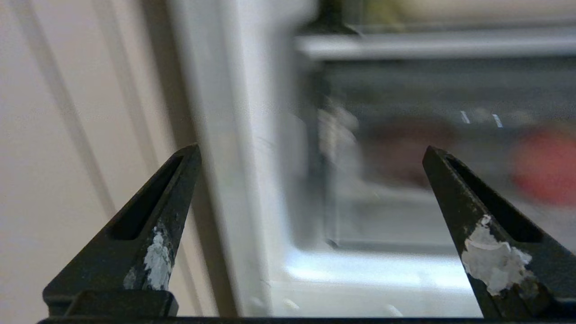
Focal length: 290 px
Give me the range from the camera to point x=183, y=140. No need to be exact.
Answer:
~0.21 meters
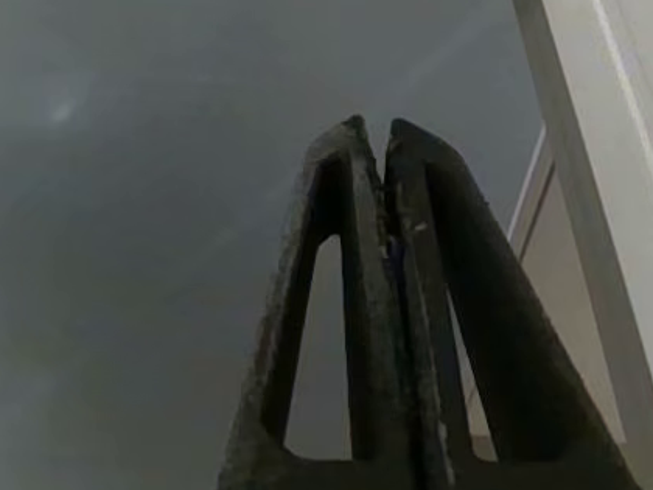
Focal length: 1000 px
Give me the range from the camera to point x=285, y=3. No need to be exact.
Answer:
~0.54 meters
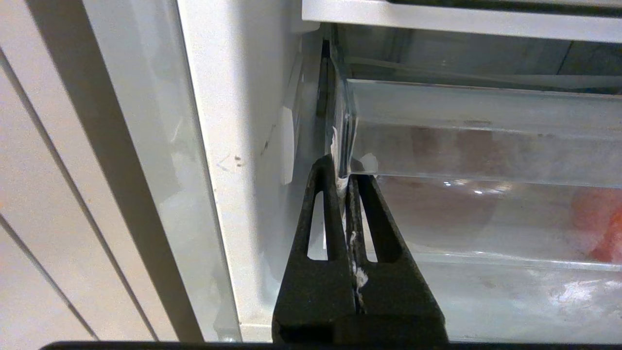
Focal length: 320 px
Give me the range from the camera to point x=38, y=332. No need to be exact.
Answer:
~0.25 meters
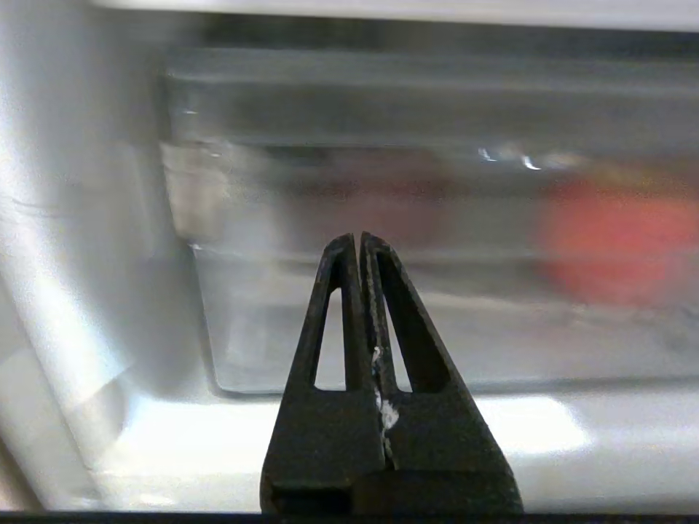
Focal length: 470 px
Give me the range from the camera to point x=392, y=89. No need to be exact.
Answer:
~0.17 meters
